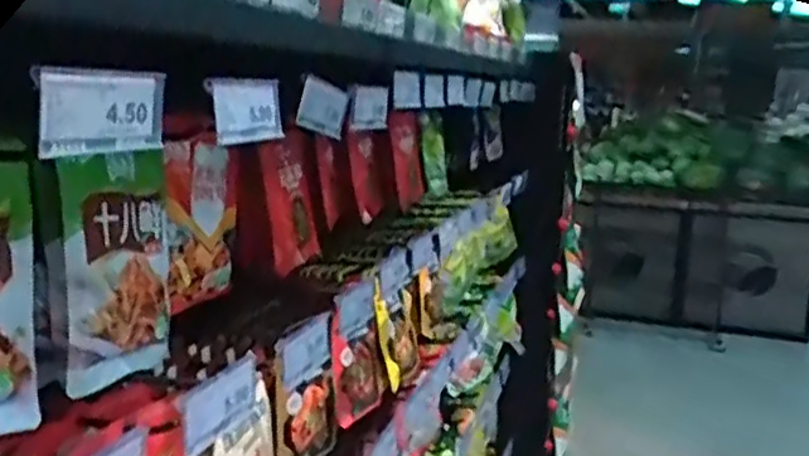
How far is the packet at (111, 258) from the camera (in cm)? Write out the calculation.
Edges: (100, 154), (111, 385)
Real size ≈ 18.4 cm
Size in pixels = sqrt((111 - 100)^2 + (385 - 154)^2) = 231 px
Focal length ≈ 800 px
Depth = focal length * real size / size in pixels = 800 * 18.4 / 231 = 63.7 cm
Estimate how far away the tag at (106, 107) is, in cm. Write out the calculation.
Edges: (39, 112), (162, 112)
Real size ≈ 6.9 cm
Size in pixels = 162 - 39 = 123 px
Depth = focal length * real size / size in pixels = 800 * 6.9 / 123 = 44.9 cm
